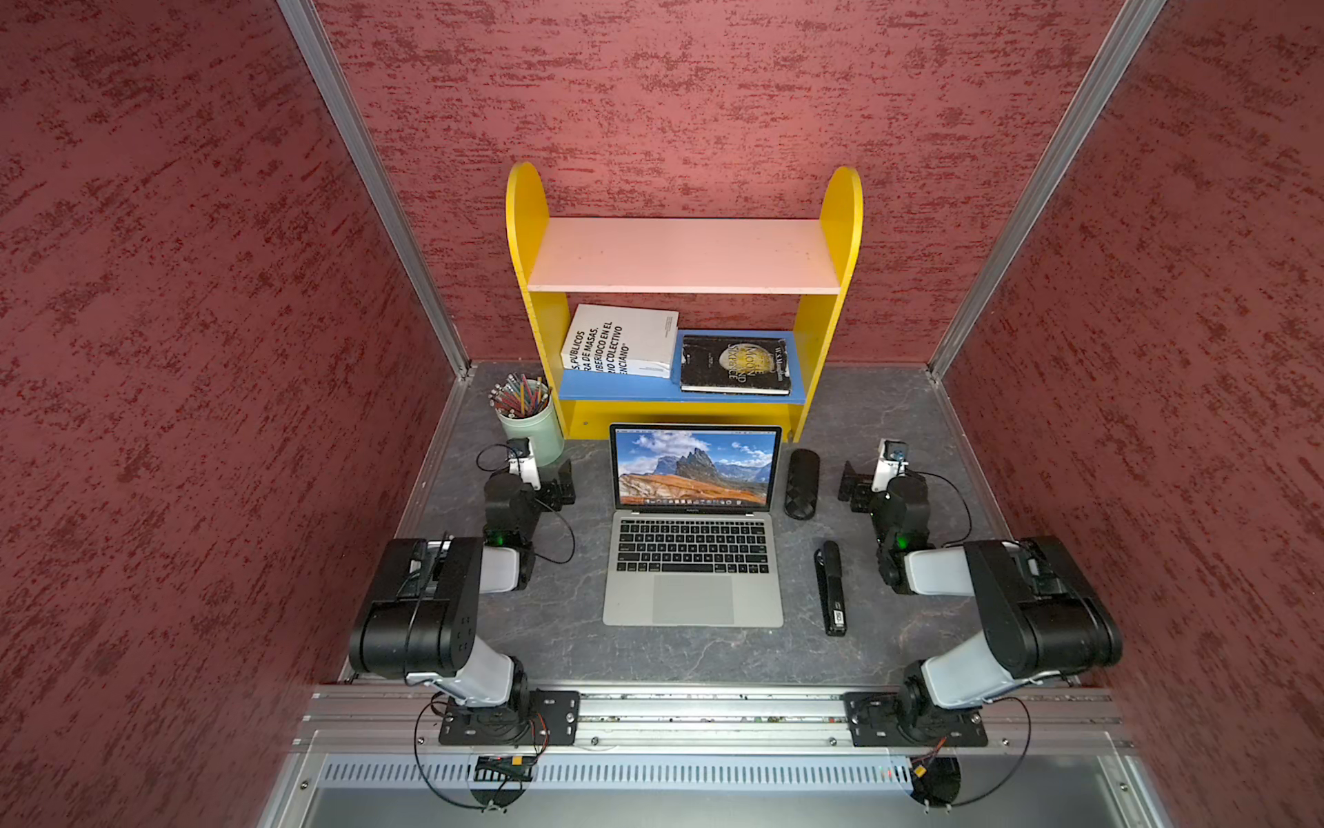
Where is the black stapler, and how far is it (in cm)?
(835, 618), 82.1 cm
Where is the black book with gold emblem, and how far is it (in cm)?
(734, 366), 100.9 cm
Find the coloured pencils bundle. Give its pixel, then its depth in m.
(520, 396), 0.967 m
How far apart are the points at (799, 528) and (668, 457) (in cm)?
29.5
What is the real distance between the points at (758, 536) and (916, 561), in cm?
31.5
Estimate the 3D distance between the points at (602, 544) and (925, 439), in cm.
73.7
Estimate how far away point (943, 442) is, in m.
1.10
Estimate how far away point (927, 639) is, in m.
0.83
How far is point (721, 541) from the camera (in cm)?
93.3
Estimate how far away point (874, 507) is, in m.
0.83
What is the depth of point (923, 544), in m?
0.75
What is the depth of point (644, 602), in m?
0.86
